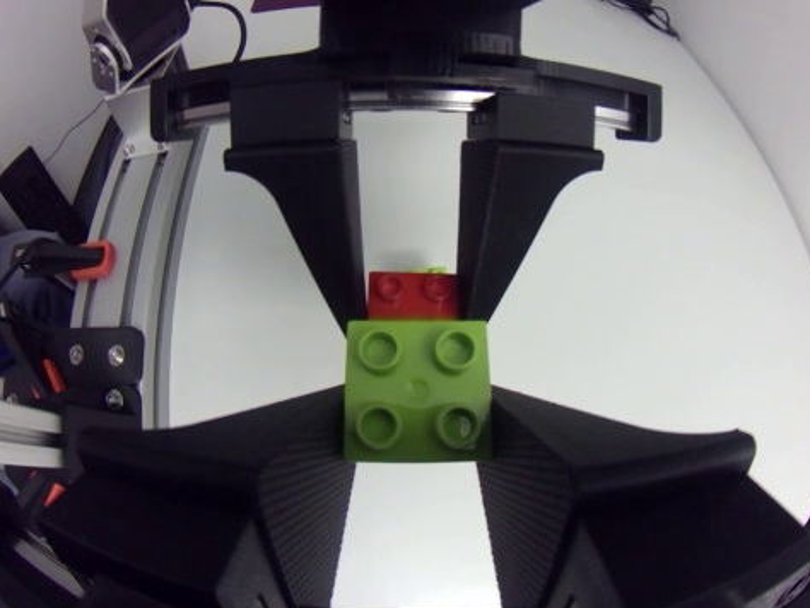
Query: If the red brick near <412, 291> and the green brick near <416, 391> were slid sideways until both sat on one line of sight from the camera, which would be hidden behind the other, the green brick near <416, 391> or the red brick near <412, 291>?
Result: the red brick
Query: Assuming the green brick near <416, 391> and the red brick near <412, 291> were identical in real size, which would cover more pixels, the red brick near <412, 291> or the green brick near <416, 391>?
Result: the green brick
